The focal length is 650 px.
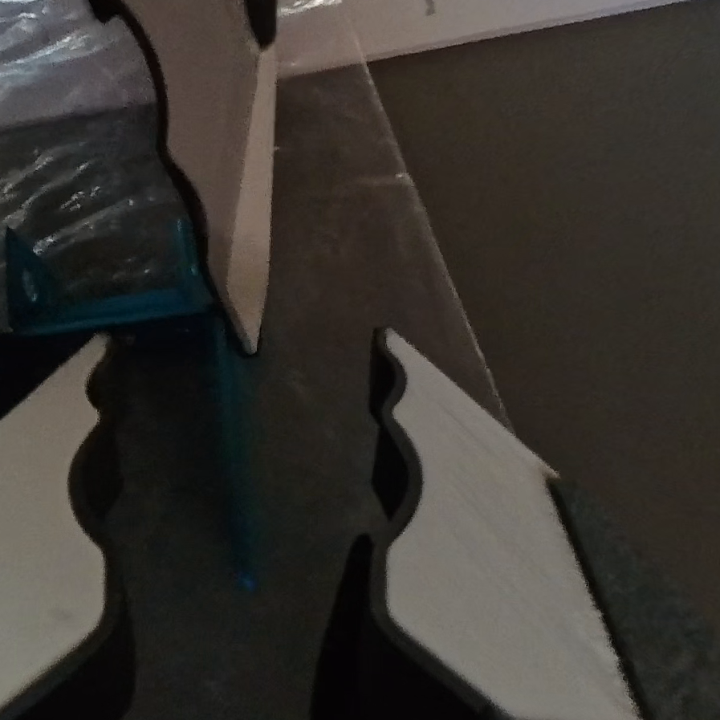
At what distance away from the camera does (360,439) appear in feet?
0.53

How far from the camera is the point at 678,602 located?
0.08 metres

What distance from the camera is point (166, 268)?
16.8cm

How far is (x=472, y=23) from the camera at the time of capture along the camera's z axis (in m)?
0.19

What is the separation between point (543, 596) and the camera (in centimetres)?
7.8

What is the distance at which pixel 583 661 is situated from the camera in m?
0.07

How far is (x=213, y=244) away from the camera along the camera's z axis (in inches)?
5.08
